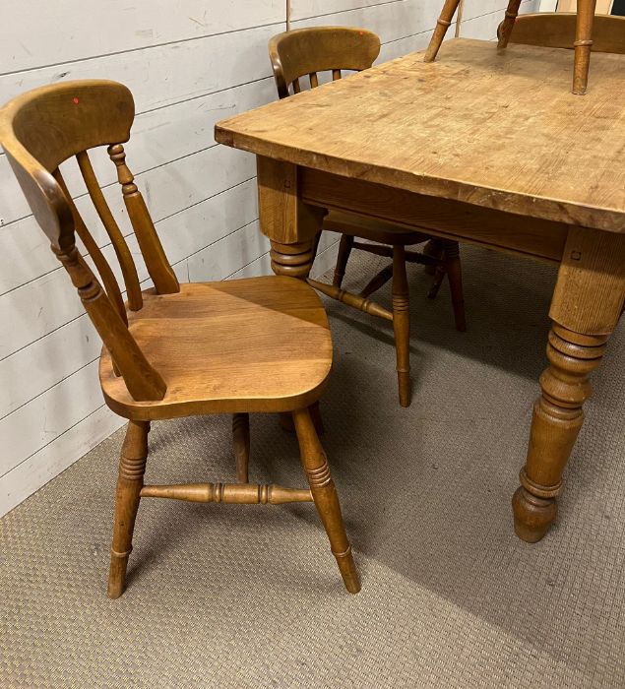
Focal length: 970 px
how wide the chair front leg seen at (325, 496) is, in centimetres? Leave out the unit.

4.2

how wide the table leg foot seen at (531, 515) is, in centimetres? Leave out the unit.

8.9

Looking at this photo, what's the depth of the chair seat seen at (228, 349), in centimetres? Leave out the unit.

178.6

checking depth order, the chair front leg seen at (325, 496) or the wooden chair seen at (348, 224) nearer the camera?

chair front leg

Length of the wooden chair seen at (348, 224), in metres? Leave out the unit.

0.958

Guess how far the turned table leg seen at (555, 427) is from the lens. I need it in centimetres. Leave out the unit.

183.4

